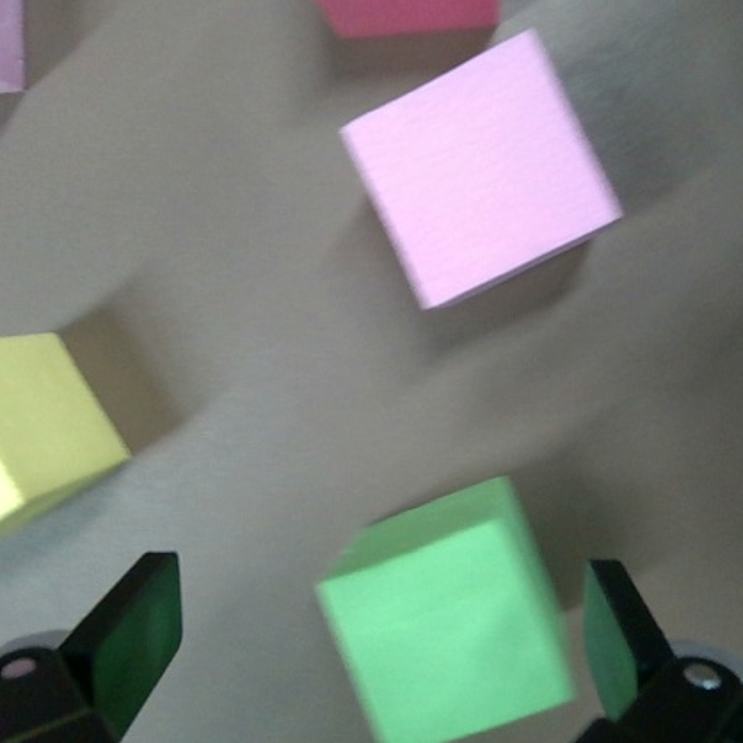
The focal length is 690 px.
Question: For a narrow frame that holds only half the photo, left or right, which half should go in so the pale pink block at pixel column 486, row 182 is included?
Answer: right

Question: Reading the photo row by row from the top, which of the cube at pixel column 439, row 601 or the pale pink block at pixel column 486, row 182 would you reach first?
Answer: the pale pink block

